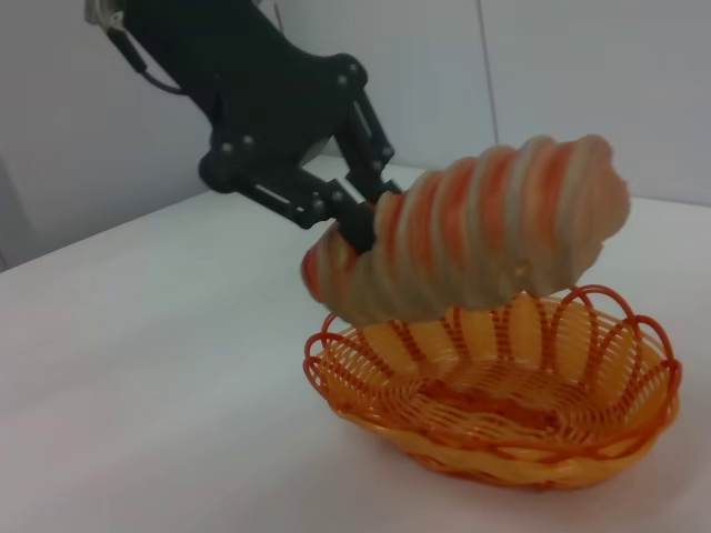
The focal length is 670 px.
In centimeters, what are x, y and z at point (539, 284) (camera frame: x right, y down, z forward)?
(7.0, 0.7, 26.7)

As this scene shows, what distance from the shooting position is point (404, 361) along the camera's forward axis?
400mm

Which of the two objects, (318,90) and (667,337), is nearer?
(318,90)

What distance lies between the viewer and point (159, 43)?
0.265 meters

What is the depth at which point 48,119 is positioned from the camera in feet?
2.798

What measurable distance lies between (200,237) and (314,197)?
0.555 metres

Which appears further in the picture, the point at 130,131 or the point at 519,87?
the point at 130,131

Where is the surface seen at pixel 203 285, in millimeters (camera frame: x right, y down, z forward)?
(-155, 17, 655)

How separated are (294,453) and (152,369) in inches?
7.35

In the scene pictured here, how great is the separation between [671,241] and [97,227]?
0.725 metres

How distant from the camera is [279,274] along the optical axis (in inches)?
24.93

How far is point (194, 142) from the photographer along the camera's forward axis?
0.960 m

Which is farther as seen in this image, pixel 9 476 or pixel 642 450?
pixel 9 476

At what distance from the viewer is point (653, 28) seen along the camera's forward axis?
510mm

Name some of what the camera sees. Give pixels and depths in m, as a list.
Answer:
- pale wall (557, 77): 0.601 m
- bread (478, 227): 0.258 m

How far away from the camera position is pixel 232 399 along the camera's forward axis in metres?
0.449

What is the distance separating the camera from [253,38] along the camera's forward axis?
26.8cm

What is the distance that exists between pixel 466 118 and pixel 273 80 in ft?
1.586
